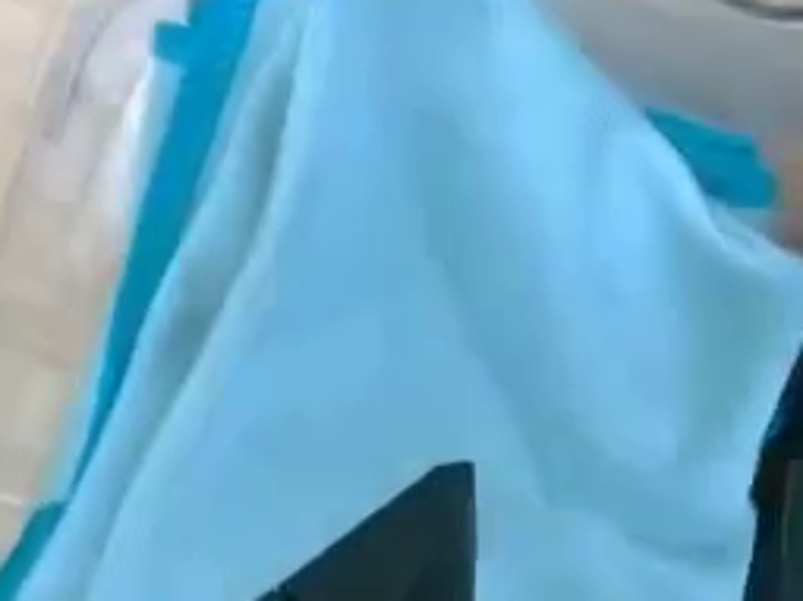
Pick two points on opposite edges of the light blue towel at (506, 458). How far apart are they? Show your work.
Actual size ≈ 11.6 cm
Edge pixels: (153, 294), (744, 569)
Size in pixels = √((744 − 153)² + (569 − 294)²) = 652 px
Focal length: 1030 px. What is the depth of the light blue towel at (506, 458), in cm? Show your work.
Depth = focal length × actual size ÷ size in pixels = 1030 × 11.6 ÷ 652 = 18.3 cm
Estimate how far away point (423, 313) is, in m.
0.175
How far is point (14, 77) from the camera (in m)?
0.182
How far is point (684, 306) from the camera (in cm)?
18.0
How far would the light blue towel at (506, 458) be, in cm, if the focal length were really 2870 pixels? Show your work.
Depth = focal length × actual size ÷ size in pixels = 2870 × 11.6 ÷ 652 = 51.1 cm
